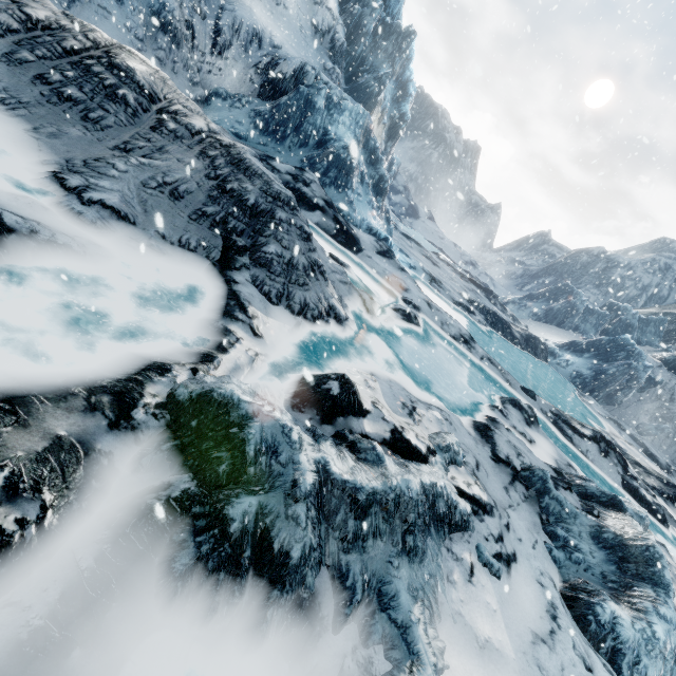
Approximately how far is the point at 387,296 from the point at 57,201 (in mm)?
10131

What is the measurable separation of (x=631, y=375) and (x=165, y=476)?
3882cm

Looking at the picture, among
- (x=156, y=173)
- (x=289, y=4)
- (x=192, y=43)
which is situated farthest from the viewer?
(x=289, y=4)

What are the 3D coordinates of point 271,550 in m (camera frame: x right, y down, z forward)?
(-0.54, 1.73, 2.75)

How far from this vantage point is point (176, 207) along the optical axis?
241 inches

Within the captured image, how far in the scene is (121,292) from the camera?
174 inches

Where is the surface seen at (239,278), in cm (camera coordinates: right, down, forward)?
(-175, -106, 600)

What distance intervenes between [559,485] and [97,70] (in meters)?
12.8

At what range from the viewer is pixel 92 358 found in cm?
350

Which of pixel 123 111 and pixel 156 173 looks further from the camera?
pixel 123 111

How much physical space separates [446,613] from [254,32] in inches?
1044

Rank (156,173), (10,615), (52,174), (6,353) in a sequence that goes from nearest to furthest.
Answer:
1. (10,615)
2. (6,353)
3. (52,174)
4. (156,173)

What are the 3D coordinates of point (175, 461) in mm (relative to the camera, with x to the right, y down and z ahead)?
(-1434, 1089, 2990)

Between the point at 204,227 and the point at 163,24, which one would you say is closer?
the point at 204,227

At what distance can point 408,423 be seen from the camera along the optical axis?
5.67m

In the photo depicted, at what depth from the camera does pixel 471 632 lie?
359 centimetres

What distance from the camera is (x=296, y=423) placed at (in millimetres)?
4141

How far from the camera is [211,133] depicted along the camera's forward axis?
26.3ft

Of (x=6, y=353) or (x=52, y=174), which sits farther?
(x=52, y=174)

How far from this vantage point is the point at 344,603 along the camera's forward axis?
2961 mm

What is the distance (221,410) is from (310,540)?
1434 mm

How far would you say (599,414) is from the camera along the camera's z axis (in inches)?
963

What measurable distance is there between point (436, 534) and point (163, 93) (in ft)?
34.4
